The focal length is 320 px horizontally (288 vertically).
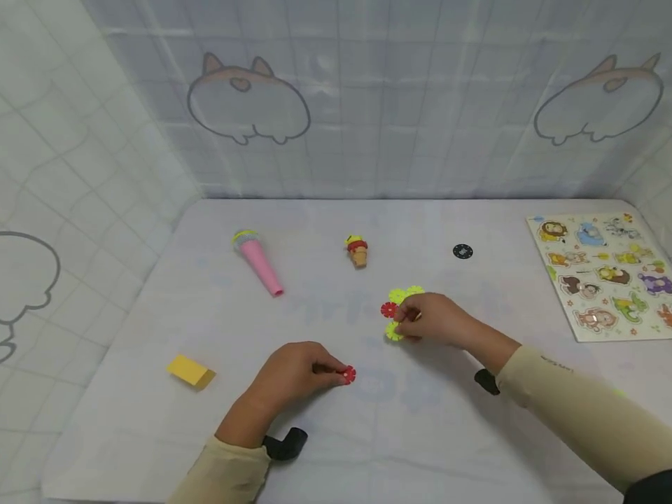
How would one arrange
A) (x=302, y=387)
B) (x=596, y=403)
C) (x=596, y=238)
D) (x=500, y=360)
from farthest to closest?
(x=596, y=238) > (x=302, y=387) > (x=500, y=360) > (x=596, y=403)

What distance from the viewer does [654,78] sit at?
0.466 m

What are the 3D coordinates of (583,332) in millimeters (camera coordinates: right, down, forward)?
(404, 147, 485)

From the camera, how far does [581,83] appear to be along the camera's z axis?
486mm

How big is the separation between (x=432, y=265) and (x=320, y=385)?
1.014 feet

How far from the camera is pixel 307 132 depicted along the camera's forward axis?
61.7cm

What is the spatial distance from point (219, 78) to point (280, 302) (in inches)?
16.52

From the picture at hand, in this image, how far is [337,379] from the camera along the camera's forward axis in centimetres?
48.9

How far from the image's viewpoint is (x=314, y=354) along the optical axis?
470mm

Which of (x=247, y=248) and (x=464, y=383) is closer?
(x=464, y=383)

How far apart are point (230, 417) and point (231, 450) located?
0.143 feet

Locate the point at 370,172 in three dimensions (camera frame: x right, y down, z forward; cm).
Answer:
(7.4, -18.6, 68.2)

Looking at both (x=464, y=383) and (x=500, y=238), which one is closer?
(x=464, y=383)

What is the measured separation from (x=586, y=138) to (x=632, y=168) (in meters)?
0.136

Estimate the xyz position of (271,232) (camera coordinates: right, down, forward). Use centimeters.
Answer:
(-13.4, -4.6, 71.6)

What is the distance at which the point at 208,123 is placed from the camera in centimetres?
63.1

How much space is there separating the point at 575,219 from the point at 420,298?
42.1cm

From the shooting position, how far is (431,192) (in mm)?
716

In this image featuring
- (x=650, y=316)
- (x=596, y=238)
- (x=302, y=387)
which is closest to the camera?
(x=302, y=387)

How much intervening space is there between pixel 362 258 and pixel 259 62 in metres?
0.389

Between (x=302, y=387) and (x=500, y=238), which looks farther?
(x=500, y=238)

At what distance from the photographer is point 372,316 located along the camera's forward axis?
0.561 metres

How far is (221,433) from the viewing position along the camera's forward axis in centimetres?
40.4
